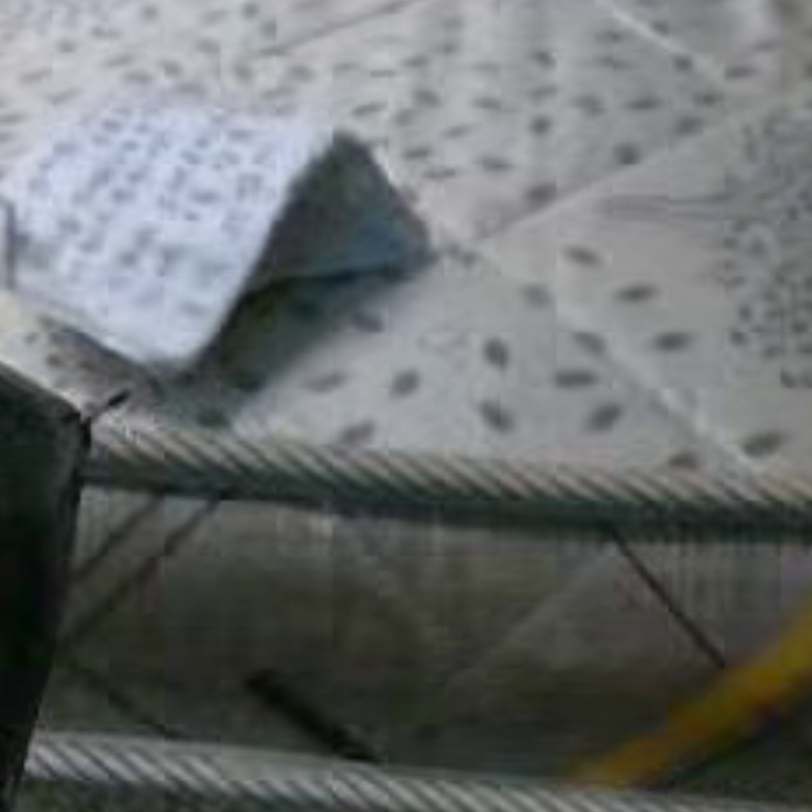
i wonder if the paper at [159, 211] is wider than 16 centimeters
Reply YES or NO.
NO
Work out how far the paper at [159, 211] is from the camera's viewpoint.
0.292 meters
